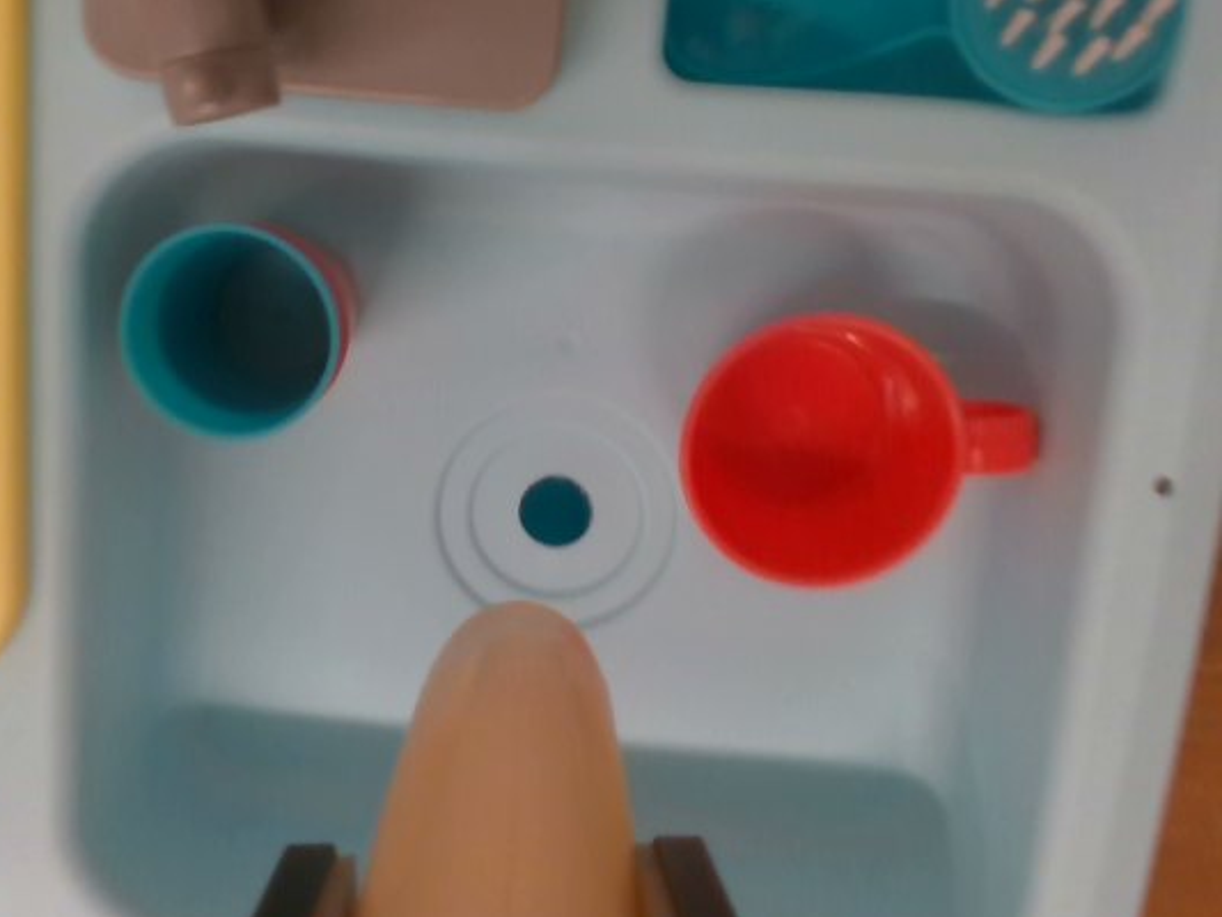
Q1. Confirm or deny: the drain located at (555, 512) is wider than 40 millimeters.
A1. no

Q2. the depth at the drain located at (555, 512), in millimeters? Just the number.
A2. 341

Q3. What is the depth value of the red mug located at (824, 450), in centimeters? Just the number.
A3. 33.0

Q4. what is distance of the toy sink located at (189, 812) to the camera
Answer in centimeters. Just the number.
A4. 33.4

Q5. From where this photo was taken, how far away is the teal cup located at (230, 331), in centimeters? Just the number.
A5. 32.1

